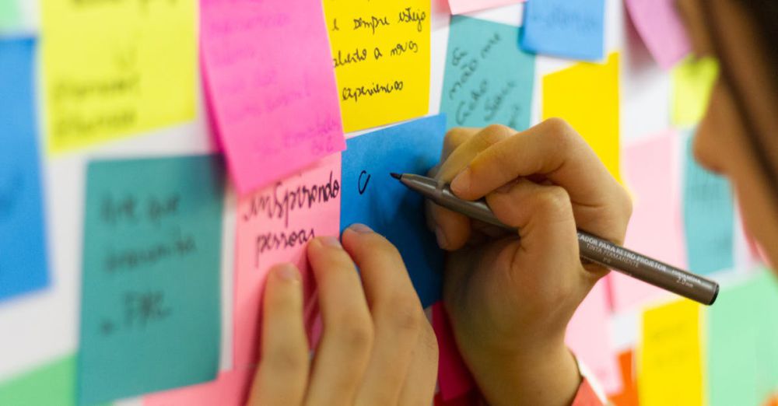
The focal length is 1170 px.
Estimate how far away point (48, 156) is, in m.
0.354
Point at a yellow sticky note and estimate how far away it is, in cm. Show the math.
Pixel: (588, 106)
Opposite edges: (569, 67), (619, 179)
Size in pixels = sqrt((619 - 569)**2 + (179 - 67)**2) = 123 px
Actual size ~ 6.0 cm
Distance = focal length * actual size / size in pixels = 1170 * 6.0 / 123 = 57.1 cm
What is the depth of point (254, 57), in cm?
39.7
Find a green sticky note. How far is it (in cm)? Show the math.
Pixel: (150, 277)
Opposite edges: (136, 393), (164, 158)
Size in pixels = sqrt((164 - 136)**2 + (393 - 158)**2) = 237 px
Actual size ~ 7.8 cm
Distance = focal length * actual size / size in pixels = 1170 * 7.8 / 237 = 38.5 cm
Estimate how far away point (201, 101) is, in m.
0.385
